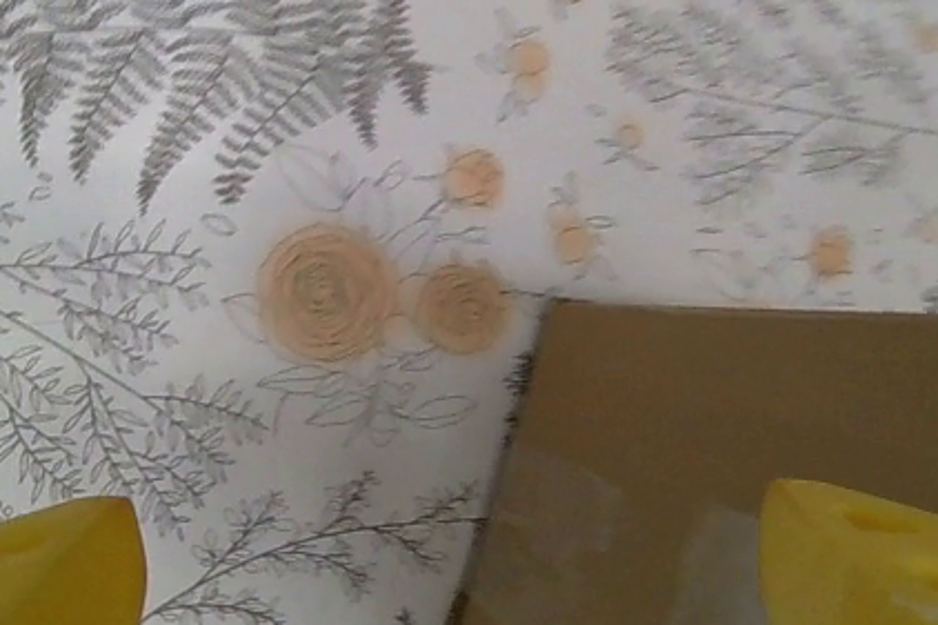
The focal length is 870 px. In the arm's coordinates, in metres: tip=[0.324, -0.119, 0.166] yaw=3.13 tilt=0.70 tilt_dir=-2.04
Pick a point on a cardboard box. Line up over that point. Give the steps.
Cardboard box: pixel (665, 414)
Going straight down, the gripper lands at: (245, 430)
Gap right in the picture ≈ 0.080 m
Gap up in the picture ≈ 0.006 m
Picture right, in the arm's axes = (cos(yaw), sin(yaw)) = (cos(3.13), sin(3.13)) = (-1.000, 0.012)
Picture up, in the arm's axes = (-sin(yaw), cos(yaw)) = (-0.012, -1.000)
Move = gap right × picture right + gap up × picture up = 0.080 × (-1.000, 0.012) + 0.006 × (-0.012, -1.000) = (-0.080, -0.005) m
Target = tip + move = (0.324, -0.119) + (-0.080, -0.005) = (0.244, -0.124) m
Distance to move = √((-0.080)² + (-0.005)²) = 0.080 m
Already lined up (within 0.02 m)? 0.080 ≥ 0.02, so no
